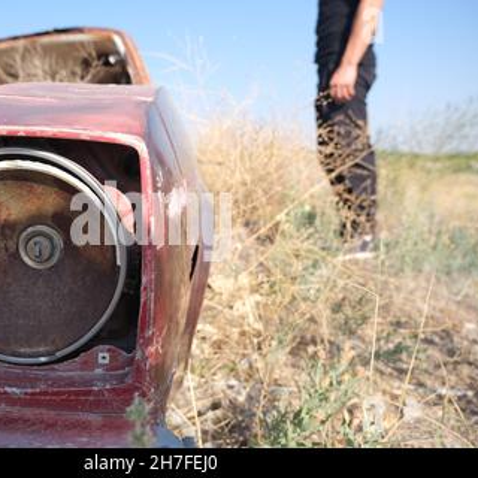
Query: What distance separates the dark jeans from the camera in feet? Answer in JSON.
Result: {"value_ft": 13.1}
